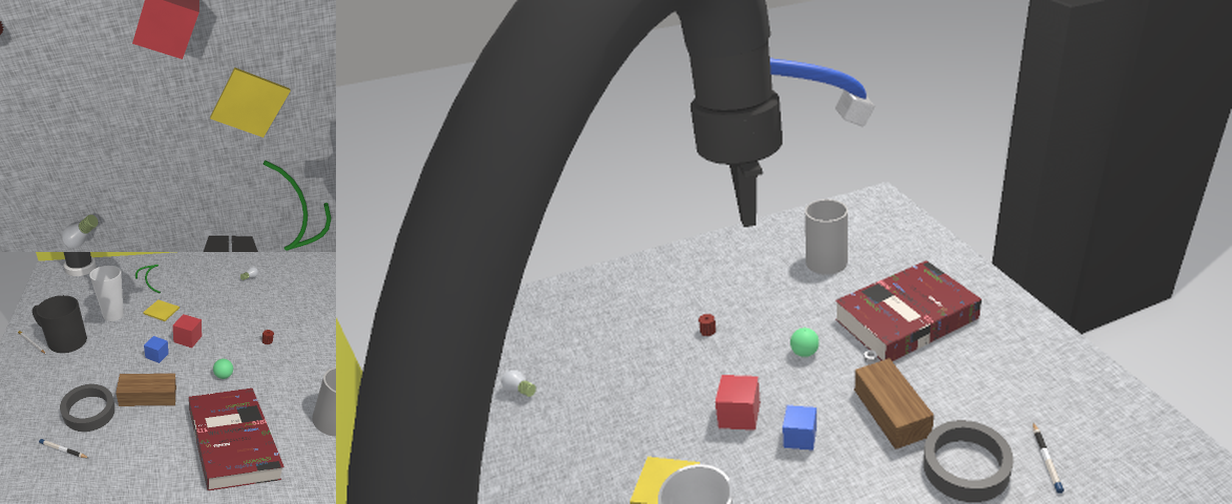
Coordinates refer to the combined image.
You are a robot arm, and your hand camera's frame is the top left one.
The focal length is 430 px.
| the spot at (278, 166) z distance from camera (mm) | 495 |
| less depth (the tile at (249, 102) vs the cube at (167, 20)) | cube |
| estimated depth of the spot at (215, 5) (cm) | 39.7 |
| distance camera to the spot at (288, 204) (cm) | 52.6 |
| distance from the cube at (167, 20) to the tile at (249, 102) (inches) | 5.5 |
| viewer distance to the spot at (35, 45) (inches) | 17.1 |
